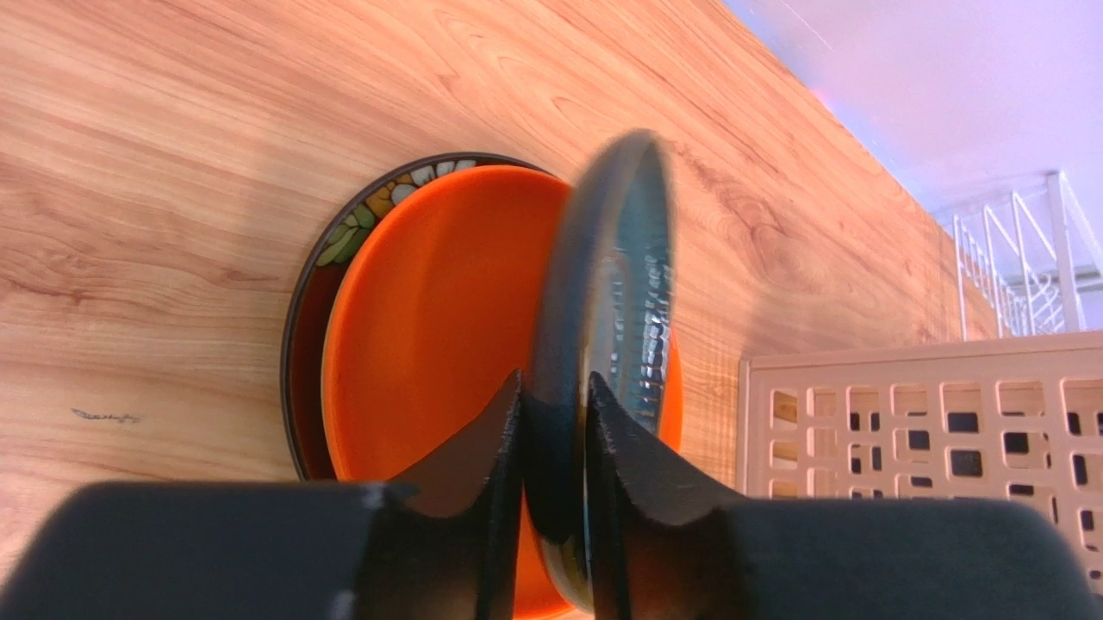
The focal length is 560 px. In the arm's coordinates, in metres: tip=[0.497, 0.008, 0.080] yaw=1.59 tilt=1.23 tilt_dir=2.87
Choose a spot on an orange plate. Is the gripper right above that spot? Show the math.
Orange plate: at (439, 337)
Going straight down, the gripper lands at: (438, 403)
Error right in the picture ≈ -0.016 m
Error up in the picture ≈ 0.017 m
Picture right, in the arm's axes = (cos(yaw), sin(yaw)) = (cos(1.59), sin(1.59)) = (-0.019, 1.000)
Picture up, in the arm's axes = (-sin(yaw), cos(yaw)) = (-1.000, -0.019)
Move = error right × picture right + error up × picture up = -0.016 × (-0.019, 1.000) + 0.017 × (-1.000, -0.019) = (-0.017, -0.016) m
New position = tip + move = (0.497, 0.008) + (-0.017, -0.016) = (0.480, -0.008) m
Distance to move = √((-0.017)² + (-0.016)²) = 0.023 m
Lined up (within 0.02 m)? 0.023 ≥ 0.02, so no
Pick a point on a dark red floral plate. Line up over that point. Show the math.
Dark red floral plate: at (323, 251)
Going straight down, the gripper lands at: (438, 403)
Error right in the picture ≈ -0.053 m
Error up in the picture ≈ 0.035 m
Picture right, in the arm's axes = (cos(yaw), sin(yaw)) = (cos(1.59), sin(1.59)) = (-0.019, 1.000)
Picture up, in the arm's axes = (-sin(yaw), cos(yaw)) = (-1.000, -0.019)
Move = error right × picture right + error up × picture up = -0.053 × (-0.019, 1.000) + 0.035 × (-1.000, -0.019) = (-0.034, -0.054) m
New position = tip + move = (0.497, 0.008) + (-0.034, -0.054) = (0.463, -0.046) m
Distance to move = √((-0.034)² + (-0.054)²) = 0.064 m
Already lined up (within 0.02 m)? 0.064 ≥ 0.02, so no
